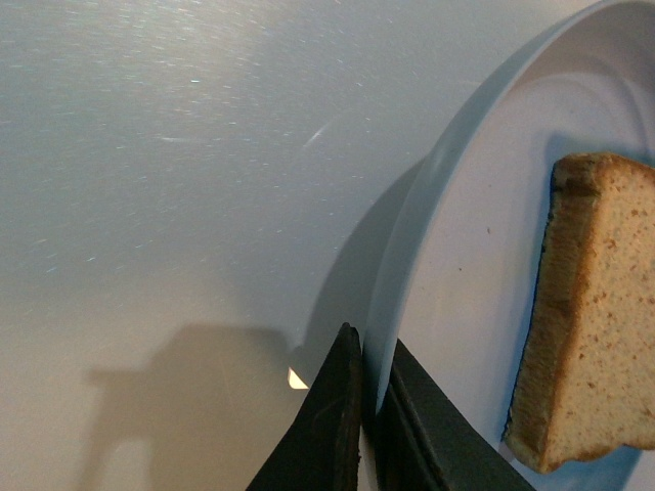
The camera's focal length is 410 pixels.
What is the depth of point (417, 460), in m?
0.062
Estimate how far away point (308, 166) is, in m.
0.160
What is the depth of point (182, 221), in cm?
14.6
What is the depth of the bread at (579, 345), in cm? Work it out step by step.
Real span ≈ 11.1 cm
Opposite edges: (579, 154), (579, 459)
Span in the image = 459 − 154 = 305 px
Depth = focal length × real span / span in the image = 410 × 11.1 / 305 = 14.9 cm
